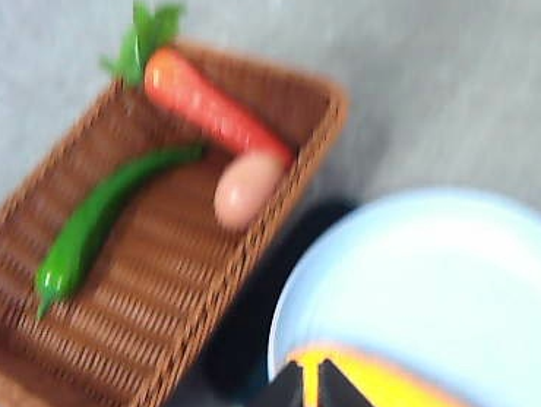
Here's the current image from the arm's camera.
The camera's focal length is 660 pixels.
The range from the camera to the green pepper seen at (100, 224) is 19.4 inches.
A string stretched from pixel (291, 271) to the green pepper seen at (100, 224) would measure 5.8 inches.
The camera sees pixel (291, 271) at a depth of 18.3 inches.
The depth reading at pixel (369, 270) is 17.3 inches.
